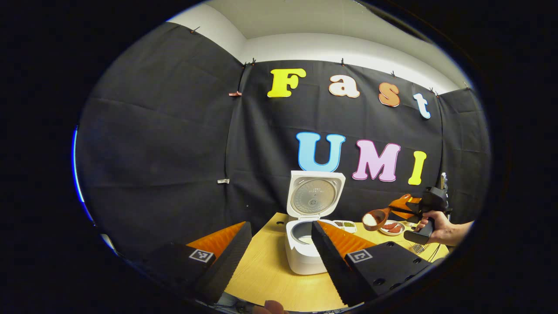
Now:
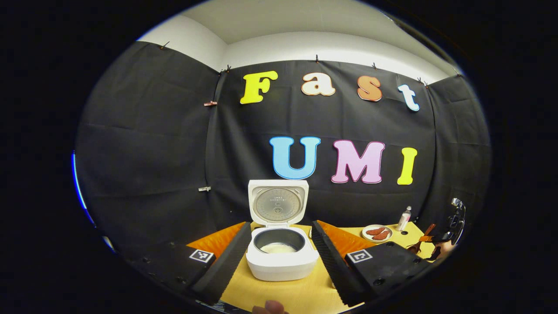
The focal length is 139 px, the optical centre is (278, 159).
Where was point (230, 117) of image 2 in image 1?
[255, 109]
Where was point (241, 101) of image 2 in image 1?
[269, 94]
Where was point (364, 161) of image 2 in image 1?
[382, 160]
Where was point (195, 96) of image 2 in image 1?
[221, 84]
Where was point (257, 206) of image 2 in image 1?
[295, 197]
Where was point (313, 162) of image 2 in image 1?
[337, 158]
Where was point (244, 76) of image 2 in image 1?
[271, 71]
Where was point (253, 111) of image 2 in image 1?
[280, 106]
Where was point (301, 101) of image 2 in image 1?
[328, 100]
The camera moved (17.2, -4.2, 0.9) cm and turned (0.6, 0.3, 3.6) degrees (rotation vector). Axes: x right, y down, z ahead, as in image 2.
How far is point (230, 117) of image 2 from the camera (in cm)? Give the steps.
Same point in image 1: (255, 109)
Lens distortion: too large to triangulate
Estimated depth ≈ 101.8 cm
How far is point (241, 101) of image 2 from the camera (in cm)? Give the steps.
Same point in image 1: (269, 94)
Lens distortion: too large to triangulate
Estimated depth ≈ 99.4 cm
